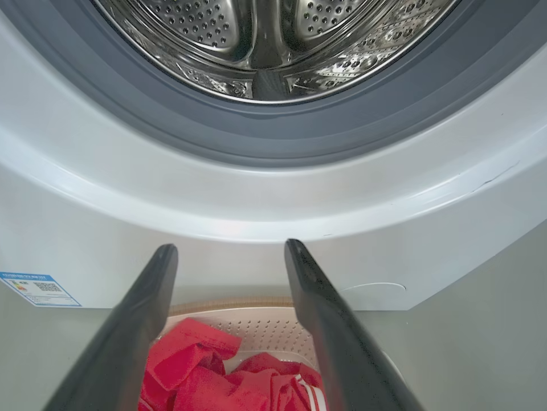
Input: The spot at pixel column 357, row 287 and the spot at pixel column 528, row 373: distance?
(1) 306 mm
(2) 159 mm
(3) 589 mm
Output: 1
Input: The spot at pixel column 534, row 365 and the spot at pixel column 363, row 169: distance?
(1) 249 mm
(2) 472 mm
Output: 2
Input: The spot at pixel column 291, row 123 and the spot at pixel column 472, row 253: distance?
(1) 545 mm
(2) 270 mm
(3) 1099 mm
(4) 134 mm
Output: 2
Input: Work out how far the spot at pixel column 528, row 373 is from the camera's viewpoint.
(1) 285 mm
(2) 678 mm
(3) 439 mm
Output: 3
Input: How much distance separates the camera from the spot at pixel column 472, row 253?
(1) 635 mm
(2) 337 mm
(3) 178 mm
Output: 2
